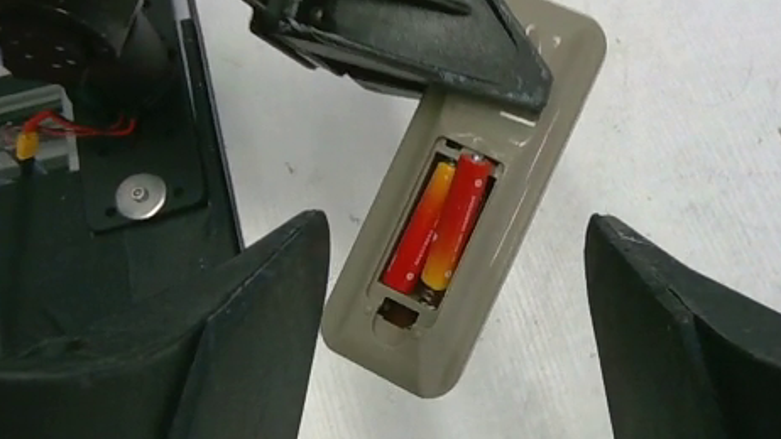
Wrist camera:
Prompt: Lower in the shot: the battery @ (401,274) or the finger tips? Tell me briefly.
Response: In the shot, the battery @ (401,274) appears lower than the finger tips.

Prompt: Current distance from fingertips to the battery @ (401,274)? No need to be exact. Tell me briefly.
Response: The battery @ (401,274) is 6 cm away.

